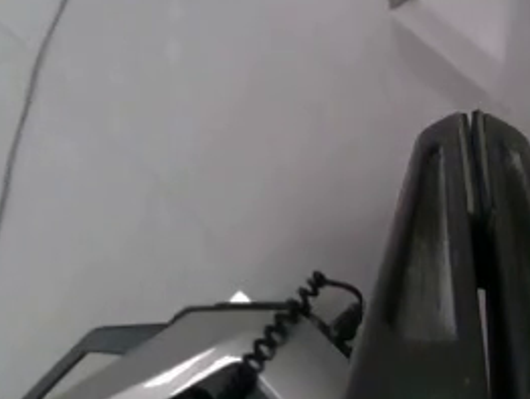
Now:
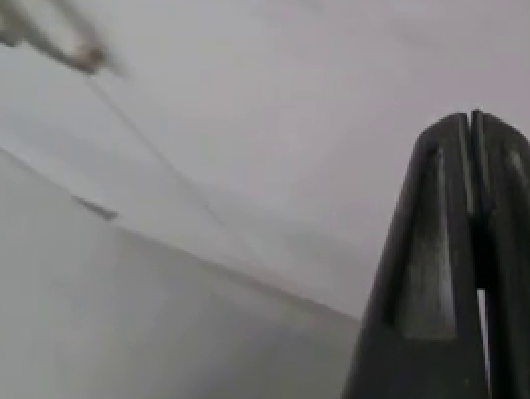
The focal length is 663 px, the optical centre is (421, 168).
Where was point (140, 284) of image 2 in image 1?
[401, 77]
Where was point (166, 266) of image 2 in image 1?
[429, 69]
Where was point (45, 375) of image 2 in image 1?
[302, 124]
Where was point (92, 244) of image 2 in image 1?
[372, 29]
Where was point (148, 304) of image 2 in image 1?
[403, 97]
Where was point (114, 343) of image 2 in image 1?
[365, 118]
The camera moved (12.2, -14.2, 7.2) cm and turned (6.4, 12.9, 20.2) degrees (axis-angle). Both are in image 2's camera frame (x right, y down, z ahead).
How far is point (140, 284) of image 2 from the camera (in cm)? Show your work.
In image 1: (401, 77)
Lens distortion: small
With the camera's turn undone = (401, 77) rotated by (-6.4, -12.9, -20.2) degrees = (233, 188)
Parallax in y = 188 - 284 = -96 px
Pixels from centre = 188 - 168 = 20 px
Depth = (focal length * move down - pixels from centre * move ahead) / parallax = (663 * (-14.2) - 20 * 7.2) / (-96) = (-9414.6 - 144) / (-96) = -9558.6 / (-96) = 99.6 cm
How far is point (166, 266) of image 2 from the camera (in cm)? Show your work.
In image 1: (429, 69)
Lens distortion: small
With the camera's turn undone = (429, 69) rotated by (-6.4, -12.9, -20.2) degrees = (259, 171)
Parallax in y = 171 - 266 = -95 px
Pixels from centre = 171 - 168 = 3 px
Depth = (focal length * move down - pixels from centre * move ahead) / parallax = (663 * (-14.2) - 3 * 7.2) / (-95) = (-9414.6 - 21.6) / (-95) = -9436.2 / (-95) = 99.3 cm
